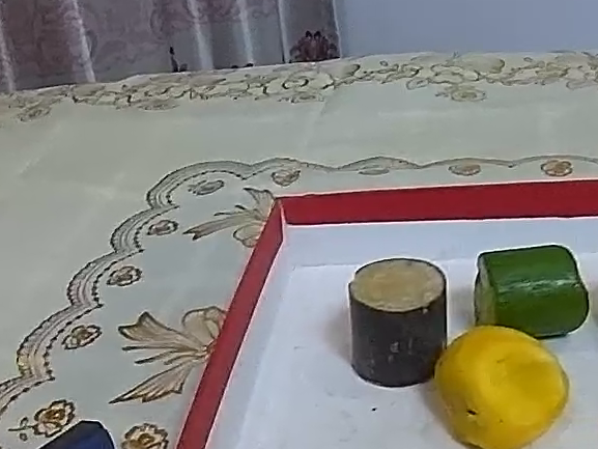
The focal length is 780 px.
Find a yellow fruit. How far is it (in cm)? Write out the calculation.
Pixel: (502, 388)
Edge pixels: (463, 334), (533, 439)
Size in the image = sqrt((533 - 463)^2 + (439 - 334)^2) = 126 px
Real size: about 4.1 cm
Distance = focal length * real size / size in the image = 780 * 4.1 / 126 = 25.4 cm
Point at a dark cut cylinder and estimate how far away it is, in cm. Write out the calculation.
Pixel: (398, 299)
Edge pixels: (397, 258), (397, 386)
Size in the image = 386 - 258 = 128 px
Real size: about 4.6 cm
Distance = focal length * real size / size in the image = 780 * 4.6 / 128 = 28.0 cm
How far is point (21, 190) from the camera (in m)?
0.485
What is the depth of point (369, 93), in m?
0.576
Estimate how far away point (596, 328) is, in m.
0.297
